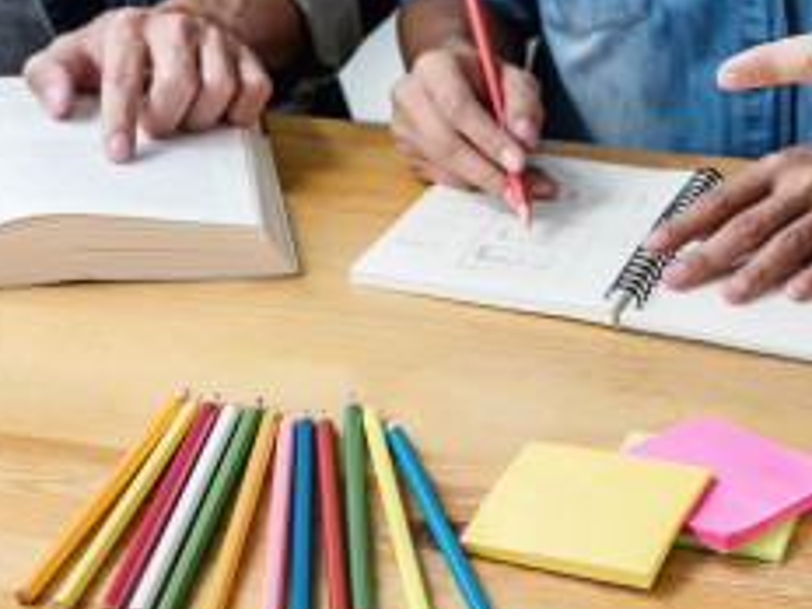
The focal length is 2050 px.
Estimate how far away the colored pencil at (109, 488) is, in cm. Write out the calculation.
Opposite edges: (191, 393), (22, 605)
Actual span parallel to the image plane ≈ 13.4 cm
Apparent span = √((191 − 22)² + (605 − 393)²) = 271 px
Distance from the camera = focal length × actual span ÷ apparent span = 2050 × 13.4 ÷ 271 = 101.4 cm
